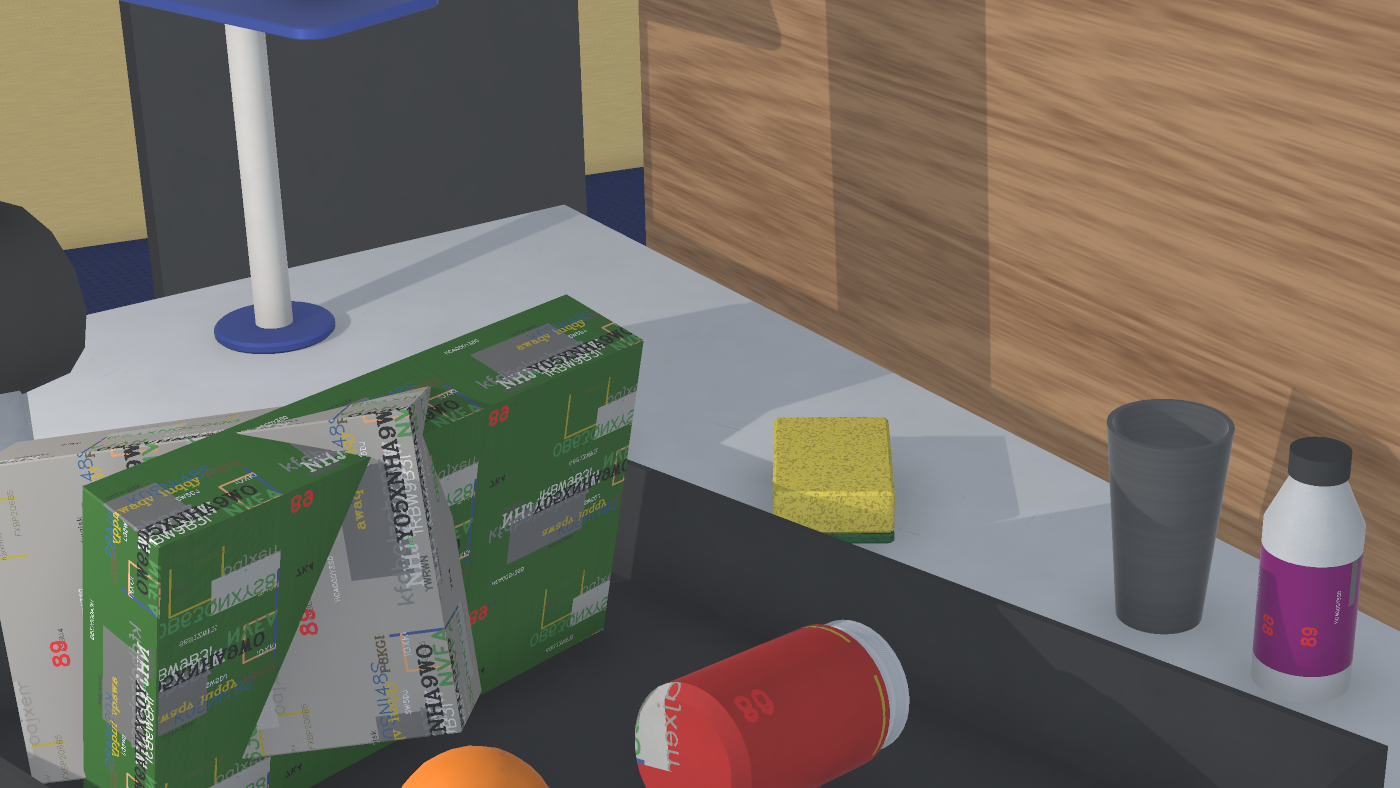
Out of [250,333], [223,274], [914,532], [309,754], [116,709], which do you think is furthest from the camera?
[223,274]

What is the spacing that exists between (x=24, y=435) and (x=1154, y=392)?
0.691 m

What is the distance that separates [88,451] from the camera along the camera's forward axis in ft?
3.526

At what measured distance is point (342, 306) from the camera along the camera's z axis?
173.1 centimetres

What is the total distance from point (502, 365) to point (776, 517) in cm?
18.0

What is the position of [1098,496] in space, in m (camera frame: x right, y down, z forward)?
(0.238, 0.061, 1.419)

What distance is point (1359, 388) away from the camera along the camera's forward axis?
136.1cm

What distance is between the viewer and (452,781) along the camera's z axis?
1011 millimetres

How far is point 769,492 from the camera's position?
4.705 ft

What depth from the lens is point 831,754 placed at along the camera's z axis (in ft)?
3.437

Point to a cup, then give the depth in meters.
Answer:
(1165, 508), 1.229 meters

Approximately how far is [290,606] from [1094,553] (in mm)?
497

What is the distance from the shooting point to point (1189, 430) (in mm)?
1270

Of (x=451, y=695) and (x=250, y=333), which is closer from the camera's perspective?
(x=451, y=695)

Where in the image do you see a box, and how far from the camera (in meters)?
(273,513), 1.032 meters

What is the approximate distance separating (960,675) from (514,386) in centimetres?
26.4

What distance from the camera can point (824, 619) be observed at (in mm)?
1231

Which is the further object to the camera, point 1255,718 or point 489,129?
point 489,129

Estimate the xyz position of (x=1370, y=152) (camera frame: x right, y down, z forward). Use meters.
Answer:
(0.370, -0.133, 1.312)
